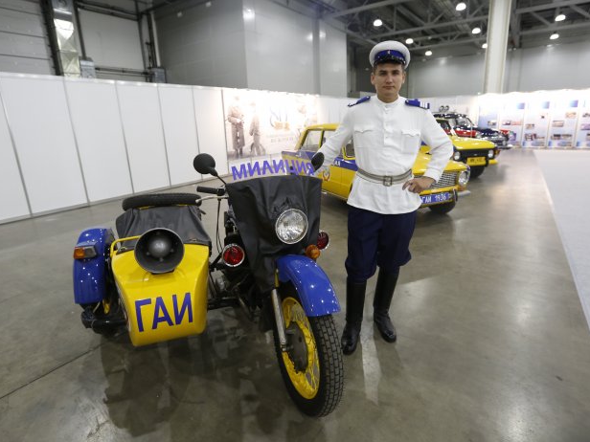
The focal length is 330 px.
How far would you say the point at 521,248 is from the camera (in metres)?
3.83

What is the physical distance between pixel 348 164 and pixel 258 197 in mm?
3424

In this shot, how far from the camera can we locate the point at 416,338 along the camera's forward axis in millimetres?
2338

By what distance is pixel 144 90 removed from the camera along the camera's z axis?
694cm

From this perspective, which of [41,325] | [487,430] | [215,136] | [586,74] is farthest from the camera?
[586,74]

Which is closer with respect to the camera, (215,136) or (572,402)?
(572,402)

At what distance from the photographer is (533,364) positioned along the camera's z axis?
2.06 meters

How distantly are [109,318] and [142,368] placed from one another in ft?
1.25

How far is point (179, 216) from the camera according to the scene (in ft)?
7.89

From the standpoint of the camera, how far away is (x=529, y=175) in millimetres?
8191

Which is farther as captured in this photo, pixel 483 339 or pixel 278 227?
pixel 483 339

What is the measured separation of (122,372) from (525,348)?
262cm

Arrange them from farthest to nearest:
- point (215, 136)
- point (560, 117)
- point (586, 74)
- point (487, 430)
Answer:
point (586, 74) → point (560, 117) → point (215, 136) → point (487, 430)

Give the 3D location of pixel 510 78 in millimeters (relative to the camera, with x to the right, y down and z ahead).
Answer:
(13596, -8972, 20394)

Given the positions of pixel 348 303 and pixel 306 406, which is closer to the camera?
pixel 306 406

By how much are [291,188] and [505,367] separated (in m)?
1.73

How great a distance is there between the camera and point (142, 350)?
2.28m

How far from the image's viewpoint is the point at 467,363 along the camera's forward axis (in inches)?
82.1

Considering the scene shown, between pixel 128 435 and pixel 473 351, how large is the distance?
2.08 metres

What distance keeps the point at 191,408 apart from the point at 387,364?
118 cm

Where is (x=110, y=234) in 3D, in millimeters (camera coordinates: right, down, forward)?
(-1411, 104, 2537)

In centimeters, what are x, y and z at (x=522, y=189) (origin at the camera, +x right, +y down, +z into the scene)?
(470, -65, 674)

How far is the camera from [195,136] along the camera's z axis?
26.6 ft
